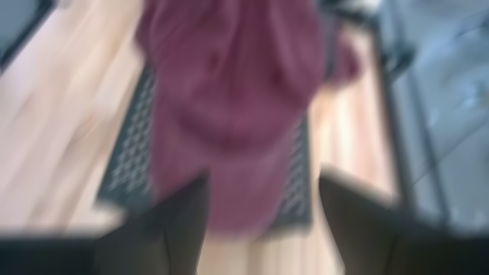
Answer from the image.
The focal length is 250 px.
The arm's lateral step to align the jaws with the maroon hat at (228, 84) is 2.1 centimetres to the left.
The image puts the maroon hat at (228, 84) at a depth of 19.5 centimetres.
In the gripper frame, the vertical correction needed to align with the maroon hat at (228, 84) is 2.8 centimetres up.
